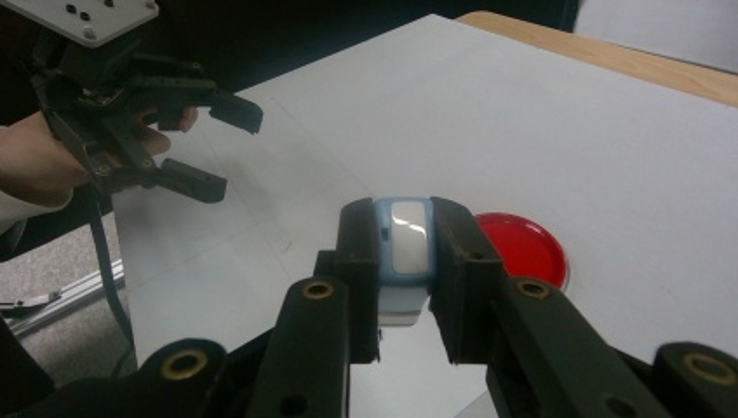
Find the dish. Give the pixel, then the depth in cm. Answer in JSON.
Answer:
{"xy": [523, 249], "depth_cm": 23.8}

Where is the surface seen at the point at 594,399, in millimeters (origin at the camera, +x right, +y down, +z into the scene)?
(28, 24, 47)

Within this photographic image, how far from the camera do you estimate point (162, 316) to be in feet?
0.851

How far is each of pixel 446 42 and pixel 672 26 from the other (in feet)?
4.444

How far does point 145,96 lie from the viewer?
0.261 meters

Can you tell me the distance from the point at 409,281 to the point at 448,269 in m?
0.011

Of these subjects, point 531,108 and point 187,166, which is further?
point 531,108

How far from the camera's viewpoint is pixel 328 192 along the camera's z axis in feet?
1.069

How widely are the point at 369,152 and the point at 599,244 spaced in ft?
0.662

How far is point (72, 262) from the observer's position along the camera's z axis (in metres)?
1.253

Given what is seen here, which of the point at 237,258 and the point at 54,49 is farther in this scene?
the point at 237,258

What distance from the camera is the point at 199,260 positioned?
0.291 metres

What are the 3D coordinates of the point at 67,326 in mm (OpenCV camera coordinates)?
(-855, 333, 1067)

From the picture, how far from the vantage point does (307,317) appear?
0.063m

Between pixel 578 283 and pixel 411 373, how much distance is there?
4.57 inches

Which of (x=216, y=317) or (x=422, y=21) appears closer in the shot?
(x=216, y=317)

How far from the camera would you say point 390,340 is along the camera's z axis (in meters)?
0.222

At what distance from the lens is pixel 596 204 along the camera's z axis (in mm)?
270
